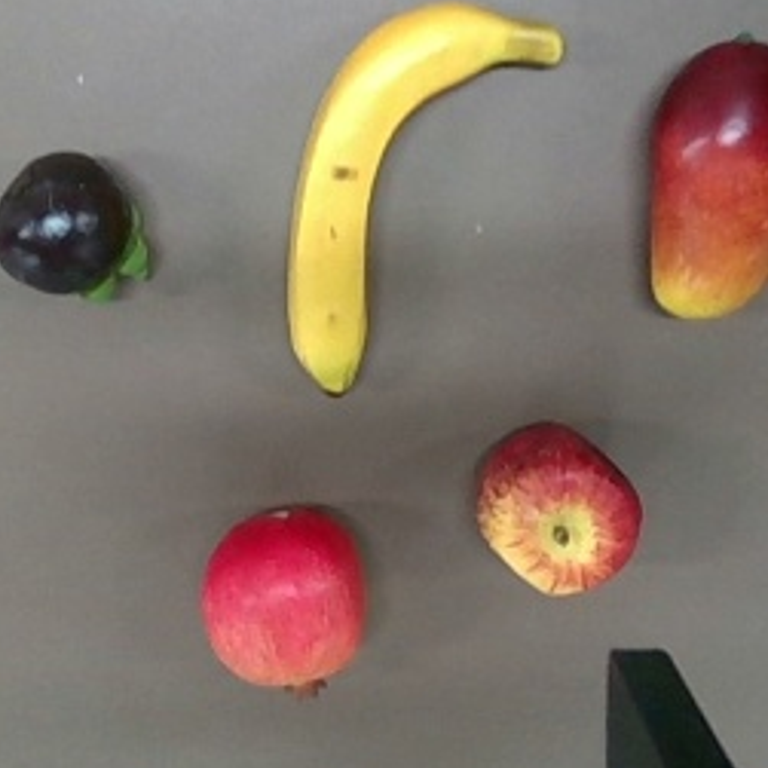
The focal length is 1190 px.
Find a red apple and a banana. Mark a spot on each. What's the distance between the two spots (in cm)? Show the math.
Red apple: at (558, 503), depth ≈ 50.8 cm
Banana: at (442, 44), depth ≈ 50.3 cm
Offset in the image plane ≈ 20.2 cm
Depth offset = 50.8 - 50.3 = 0.5 cm
Straight-line distance = sqrt(offset in the image plane^2 + depth offset^2) = sqrt(20.2^2 + 0.5^2) = 20.2 cm
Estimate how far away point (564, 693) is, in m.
0.590
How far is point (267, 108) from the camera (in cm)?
54.1
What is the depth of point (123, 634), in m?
0.593
